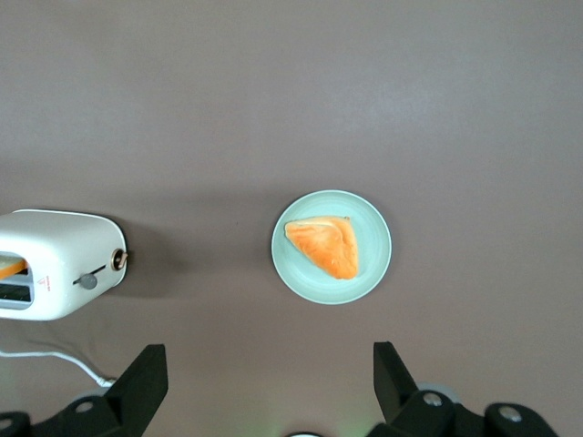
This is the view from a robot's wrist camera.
Looking at the picture, what's the actual width of the triangular orange pastry? -> 100 mm.
How far away does the pale green plate sit from the point where this was shot? -> 581 mm.
So which is further, the small round ringed knob or the toaster button? -> The small round ringed knob.
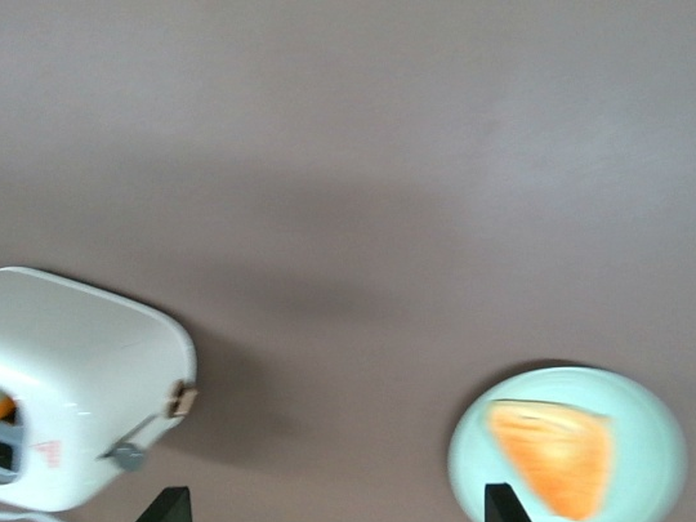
Looking at the picture, what's the actual width of the orange-crusted bread slice? -> 102 mm.
How far away does the orange-crusted bread slice sit from the point where this was shot? -> 432 mm.
So which is further, the plate or the toaster button? -> The plate.
